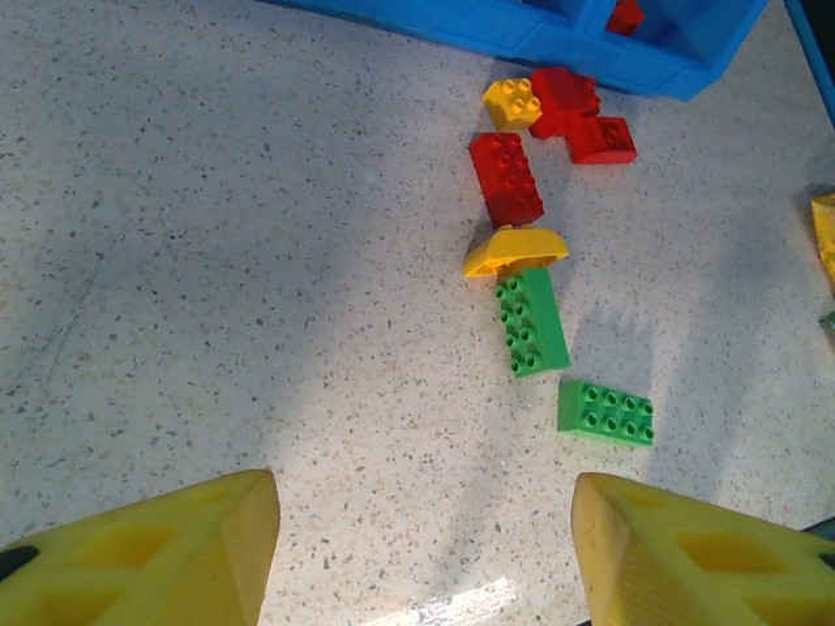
If pixel rows were numbered from the bottom of the photo upward, which of the small yellow brick seen at column 512, row 101 or the long green brick seen at column 531, row 321 would sit on a lower-numbered row? -> the long green brick
Which has less clearance from the photo's bottom edge, the long green brick seen at column 531, row 321 or the long red brick seen at column 506, row 178? -> the long green brick
To tap the long green brick seen at column 531, row 321 on the edge nearest to the gripper, which edge should the gripper aim for, left or right as seen by the camera? -> left
Swiping the long red brick seen at column 506, row 178 away from the gripper: right or left, from the camera's view? -> right
